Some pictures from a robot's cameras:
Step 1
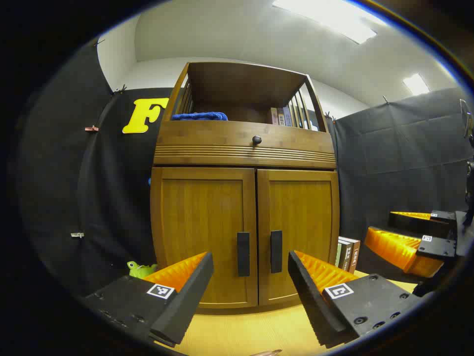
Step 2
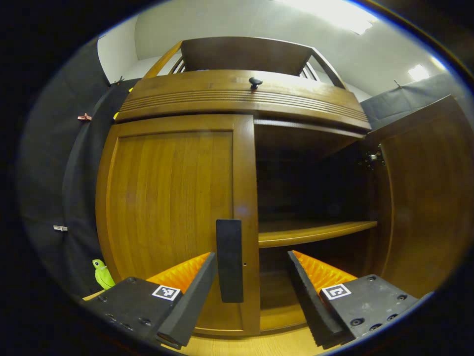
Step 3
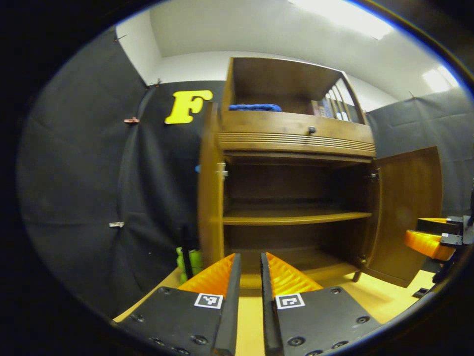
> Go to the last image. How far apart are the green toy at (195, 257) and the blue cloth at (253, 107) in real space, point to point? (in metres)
Approx. 0.647 meters.
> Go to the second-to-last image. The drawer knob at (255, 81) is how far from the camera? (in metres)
Approx. 0.237 meters.
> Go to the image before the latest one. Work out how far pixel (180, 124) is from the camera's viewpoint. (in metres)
Approx. 0.220 meters.
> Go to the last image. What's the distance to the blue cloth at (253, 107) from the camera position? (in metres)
Approx. 0.512 meters.
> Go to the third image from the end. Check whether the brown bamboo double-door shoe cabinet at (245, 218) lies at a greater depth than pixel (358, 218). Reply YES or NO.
NO.
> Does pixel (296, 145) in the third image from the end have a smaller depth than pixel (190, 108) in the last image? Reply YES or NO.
YES.
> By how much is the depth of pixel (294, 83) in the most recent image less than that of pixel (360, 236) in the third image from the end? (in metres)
0.156 meters.
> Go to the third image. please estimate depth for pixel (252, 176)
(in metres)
Approx. 0.792 meters.
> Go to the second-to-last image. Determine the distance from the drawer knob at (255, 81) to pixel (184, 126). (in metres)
Approx. 0.157 meters.
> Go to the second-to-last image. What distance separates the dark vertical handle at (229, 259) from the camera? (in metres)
Approx. 0.155 meters.
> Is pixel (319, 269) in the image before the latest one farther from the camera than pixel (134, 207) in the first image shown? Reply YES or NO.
NO.
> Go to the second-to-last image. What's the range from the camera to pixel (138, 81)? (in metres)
Approx. 0.257 meters.
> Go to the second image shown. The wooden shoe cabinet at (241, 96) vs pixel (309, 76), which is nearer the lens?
The wooden shoe cabinet at (241, 96).
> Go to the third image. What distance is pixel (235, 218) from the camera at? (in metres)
Approx. 0.450 meters.
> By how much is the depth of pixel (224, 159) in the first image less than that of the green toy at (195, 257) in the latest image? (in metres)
0.081 meters.
